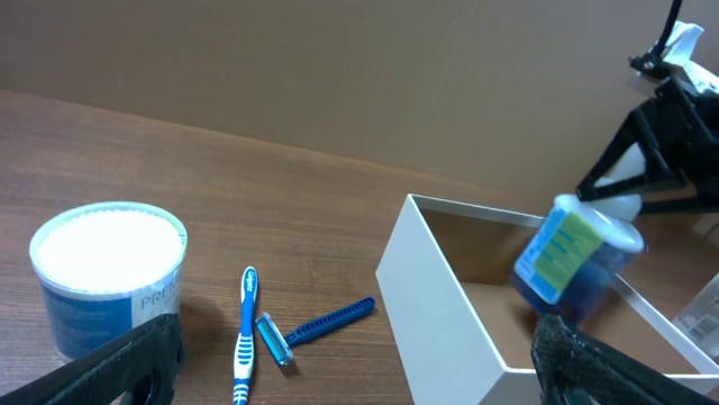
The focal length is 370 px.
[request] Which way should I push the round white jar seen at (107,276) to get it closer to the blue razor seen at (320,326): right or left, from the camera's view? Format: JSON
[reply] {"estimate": "right"}
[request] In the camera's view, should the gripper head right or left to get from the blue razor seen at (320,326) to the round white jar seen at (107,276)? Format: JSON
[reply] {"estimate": "left"}
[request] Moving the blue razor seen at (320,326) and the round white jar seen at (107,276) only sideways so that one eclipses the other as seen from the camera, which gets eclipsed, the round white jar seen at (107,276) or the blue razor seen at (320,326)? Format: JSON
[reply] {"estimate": "the blue razor"}
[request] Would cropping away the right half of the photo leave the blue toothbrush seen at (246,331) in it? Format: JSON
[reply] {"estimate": "yes"}
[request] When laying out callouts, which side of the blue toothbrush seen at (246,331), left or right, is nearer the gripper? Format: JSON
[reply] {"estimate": "right"}
